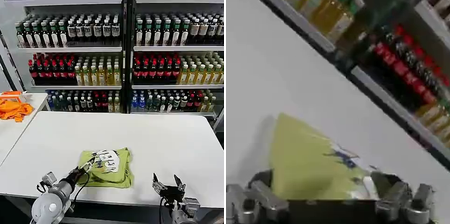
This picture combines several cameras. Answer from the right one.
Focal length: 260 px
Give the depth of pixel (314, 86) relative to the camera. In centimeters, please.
Roughly 38.5 centimeters.
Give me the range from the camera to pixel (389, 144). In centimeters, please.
It's roughly 46.7 centimeters from the lens.
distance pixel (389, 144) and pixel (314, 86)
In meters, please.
Roughly 0.179 meters.
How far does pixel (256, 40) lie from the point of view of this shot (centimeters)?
Maybe 34.4 centimeters.
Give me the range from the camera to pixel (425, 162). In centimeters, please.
Its depth is about 55.3 centimeters.
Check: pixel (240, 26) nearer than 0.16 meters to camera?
no
